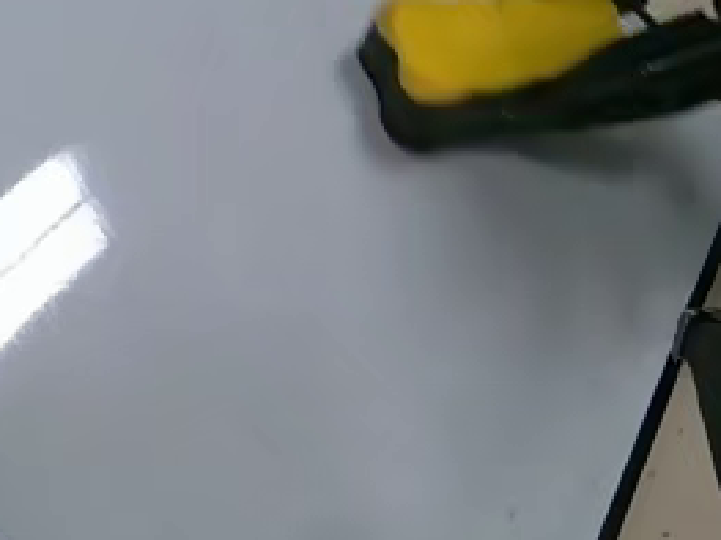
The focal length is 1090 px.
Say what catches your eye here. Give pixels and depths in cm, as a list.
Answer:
- eraser [489,47]: 26.2 cm

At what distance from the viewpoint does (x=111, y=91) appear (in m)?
0.235

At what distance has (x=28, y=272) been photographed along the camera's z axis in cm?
20.3

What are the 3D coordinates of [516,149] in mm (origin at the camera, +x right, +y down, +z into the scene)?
(43, -33, 305)

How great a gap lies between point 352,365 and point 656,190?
13.8 centimetres

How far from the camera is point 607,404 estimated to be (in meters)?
0.277

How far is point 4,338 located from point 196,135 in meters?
0.071

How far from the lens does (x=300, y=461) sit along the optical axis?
0.721 ft

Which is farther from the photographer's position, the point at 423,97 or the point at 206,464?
the point at 423,97

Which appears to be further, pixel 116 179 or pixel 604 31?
pixel 604 31

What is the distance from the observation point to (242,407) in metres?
0.218

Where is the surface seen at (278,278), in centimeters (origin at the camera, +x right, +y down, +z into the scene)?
(-1.8, 0.2, 23.8)

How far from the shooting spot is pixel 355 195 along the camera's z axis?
263 millimetres

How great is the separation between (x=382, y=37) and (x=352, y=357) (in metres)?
0.082

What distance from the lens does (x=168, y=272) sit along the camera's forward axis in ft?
0.727

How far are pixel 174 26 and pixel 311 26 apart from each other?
0.139ft

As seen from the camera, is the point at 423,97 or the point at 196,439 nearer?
the point at 196,439

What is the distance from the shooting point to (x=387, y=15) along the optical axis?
0.860 feet
